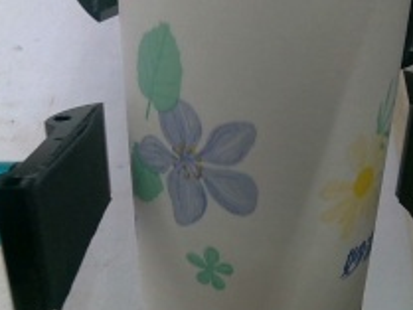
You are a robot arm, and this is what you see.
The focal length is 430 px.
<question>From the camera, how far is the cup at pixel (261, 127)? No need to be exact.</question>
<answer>6 centimeters</answer>
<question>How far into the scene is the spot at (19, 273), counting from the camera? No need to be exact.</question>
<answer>8 centimeters</answer>
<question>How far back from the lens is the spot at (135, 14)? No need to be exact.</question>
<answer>7 centimeters</answer>
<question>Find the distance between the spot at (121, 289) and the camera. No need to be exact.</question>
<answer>17 centimeters</answer>
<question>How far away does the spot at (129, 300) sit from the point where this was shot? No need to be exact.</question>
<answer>17 centimeters</answer>
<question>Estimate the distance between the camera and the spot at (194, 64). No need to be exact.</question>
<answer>6 centimeters</answer>
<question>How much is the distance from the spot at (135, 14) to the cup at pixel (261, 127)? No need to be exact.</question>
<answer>3 centimeters</answer>
